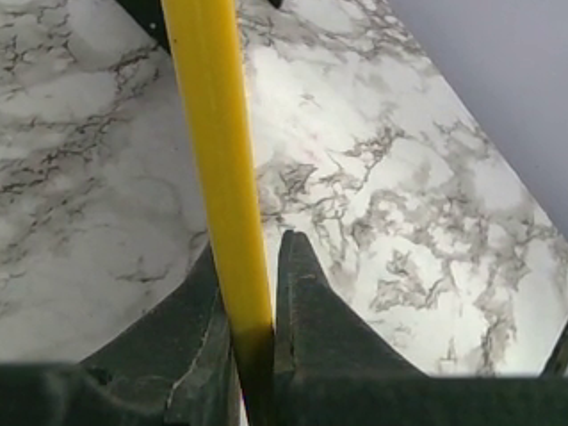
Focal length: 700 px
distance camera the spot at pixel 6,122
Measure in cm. Its depth is about 31.3 centimeters.
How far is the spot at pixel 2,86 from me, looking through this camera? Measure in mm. Maybe 321 millimeters.
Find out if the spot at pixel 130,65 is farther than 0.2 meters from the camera yes
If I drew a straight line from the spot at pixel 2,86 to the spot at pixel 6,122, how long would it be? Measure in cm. Best guess: 2.1 centimeters.
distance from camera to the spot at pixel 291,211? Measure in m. Depth: 0.416 meters.
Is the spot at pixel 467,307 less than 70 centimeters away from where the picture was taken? yes
